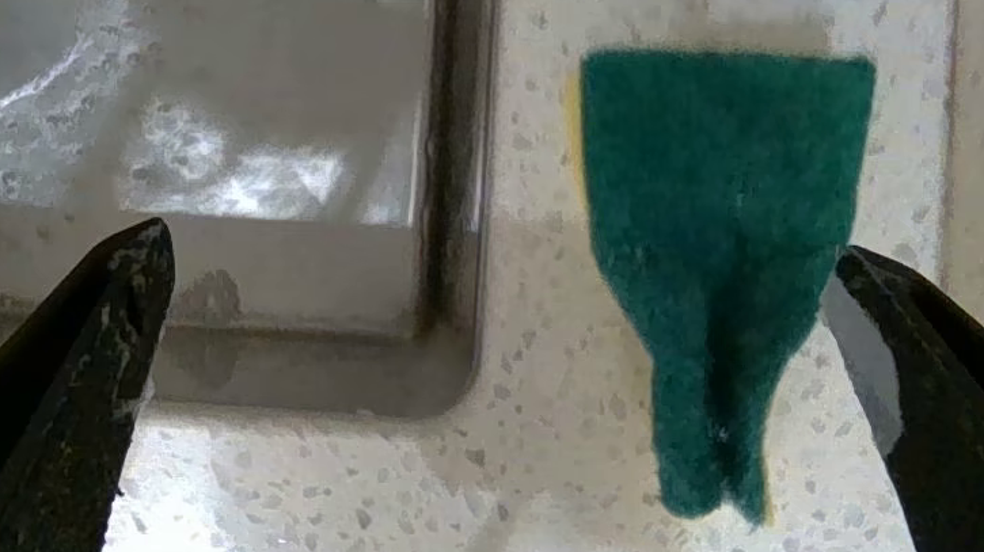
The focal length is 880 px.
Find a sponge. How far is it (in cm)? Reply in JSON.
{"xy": [721, 134], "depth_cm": 17.7}
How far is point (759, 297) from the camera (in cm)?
17.4
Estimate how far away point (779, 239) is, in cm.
17.5
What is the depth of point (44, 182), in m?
0.41
